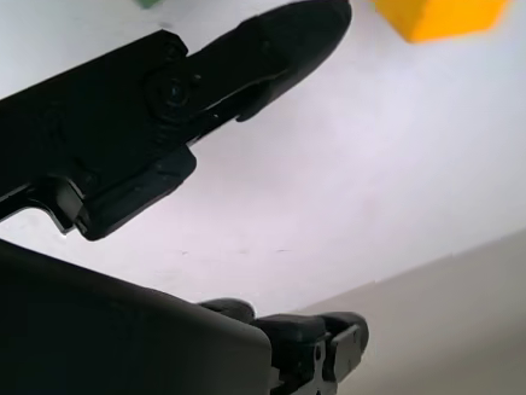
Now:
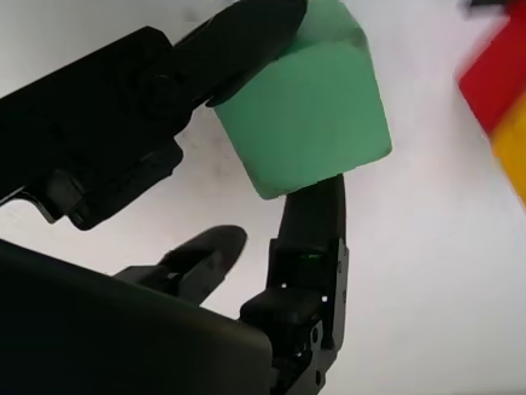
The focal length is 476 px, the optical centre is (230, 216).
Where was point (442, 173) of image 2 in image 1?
[351, 41]
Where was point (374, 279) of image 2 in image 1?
[326, 158]
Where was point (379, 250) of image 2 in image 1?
[321, 128]
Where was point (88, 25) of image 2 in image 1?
out of view
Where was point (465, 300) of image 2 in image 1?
[408, 160]
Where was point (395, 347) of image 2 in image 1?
[364, 223]
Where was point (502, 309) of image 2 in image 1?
[443, 162]
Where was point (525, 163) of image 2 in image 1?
out of view
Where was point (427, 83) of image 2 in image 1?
out of view
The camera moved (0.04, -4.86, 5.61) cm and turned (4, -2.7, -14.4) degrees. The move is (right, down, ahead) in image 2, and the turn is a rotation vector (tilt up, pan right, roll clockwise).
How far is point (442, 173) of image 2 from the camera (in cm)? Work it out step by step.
In image 1: (351, 41)
Lens distortion: small
Corrected for the turn = (351, 41) rotated by (-4, 2.7, 14.4) degrees = (408, 113)
Disparity in y = 113 - 173 = -60 px
Pixels from centre = 113 - 216 = -103 px
Depth = (focal length * move down - pixels from centre * move ahead) / disparity = (476 * (-4.86) - (-103) * 5.61) / (-60) = (-2313.36 - (-577.83)) / (-60) = -1735.53 / (-60) = 28.9 cm
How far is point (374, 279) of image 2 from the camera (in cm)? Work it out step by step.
In image 1: (326, 158)
Lens distortion: small
Corrected for the turn = (326, 158) rotated by (-4, 2.7, 14.4) degrees = (356, 219)
Disparity in y = 219 - 279 = -60 px
Pixels from centre = 219 - 216 = 3 px
Depth = (focal length * move down - pixels from centre * move ahead) / disparity = (476 * (-4.86) - 3 * 5.61) / (-60) = (-2313.36 - 16.83) / (-60) = -2330.19 / (-60) = 38.8 cm
